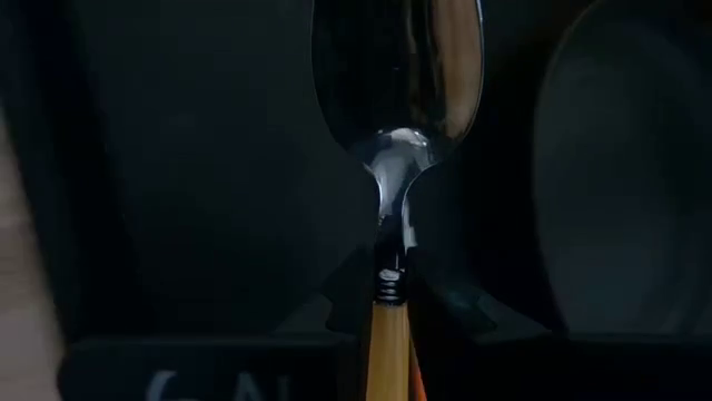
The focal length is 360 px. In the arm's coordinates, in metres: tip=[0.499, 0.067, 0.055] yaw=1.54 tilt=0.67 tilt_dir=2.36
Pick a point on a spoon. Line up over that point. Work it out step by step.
Spoon: pixel (398, 67)
Spot straight below the gripper: (324, 261)
Offset right in the picture ≈ -0.007 m (measured in the arm's xy plane; from this camera angle, the point appears right of the landing spot)
Offset up in the picture ≈ 0.055 m
Picture right, in the arm's axes = (cos(yaw), sin(yaw)) = (cos(1.54), sin(1.54)) = (0.031, 1.000)
Picture up, in the arm's axes = (-sin(yaw), cos(yaw)) = (-1.000, 0.031)
Move = offset right × picture right + offset up × picture up = -0.007 × (0.031, 1.000) + 0.055 × (-1.000, 0.031) = (-0.055, -0.005) m
New position = tip + move = (0.499, 0.067) + (-0.055, -0.005) = (0.444, 0.062) m
Distance to move = √((-0.055)² + (-0.005)²) = 0.055 m
Already lined up (within 0.02 m)? 0.055 ≥ 0.02, so no
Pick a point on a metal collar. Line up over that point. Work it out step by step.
Metal collar: pixel (388, 286)
Spot straight below the gripper: (324, 261)
Offset right in the picture ≈ -0.007 m (measured in the arm's xy plane; from this camera angle, the point appears right of the landing spot)
Offset up in the picture ≈ -0.005 m
Picture right, in the arm's axes = (cos(yaw), sin(yaw)) = (cos(1.54), sin(1.54)) = (0.031, 1.000)
Picture up, in the arm's axes = (-sin(yaw), cos(yaw)) = (-1.000, 0.031)
Move = offset right × picture right + offset up × picture up = -0.007 × (0.031, 1.000) + (-0.005) × (-1.000, 0.031) = (0.005, -0.007) m
New position = tip + move = (0.499, 0.067) + (0.005, -0.007) = (0.504, 0.060) m
Distance to move = √(0.005² + (-0.007)²) = 0.009 m
Already lined up (within 0.02 m)? 0.009 < 0.02, so yes
